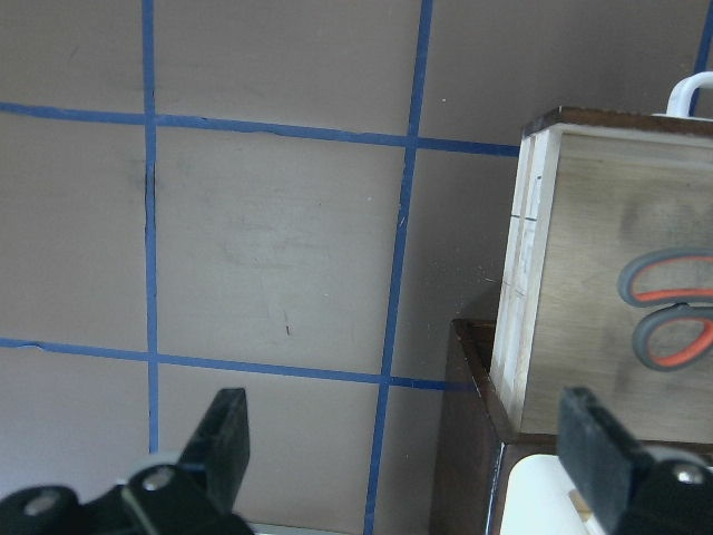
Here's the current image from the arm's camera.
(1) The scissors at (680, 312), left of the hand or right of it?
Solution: Right
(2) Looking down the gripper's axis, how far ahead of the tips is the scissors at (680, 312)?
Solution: Approximately 21.5 centimeters
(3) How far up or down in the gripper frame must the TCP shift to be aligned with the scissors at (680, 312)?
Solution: 3.8 centimeters down
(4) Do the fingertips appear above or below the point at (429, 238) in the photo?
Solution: Below
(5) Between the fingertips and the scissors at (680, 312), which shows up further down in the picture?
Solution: The fingertips
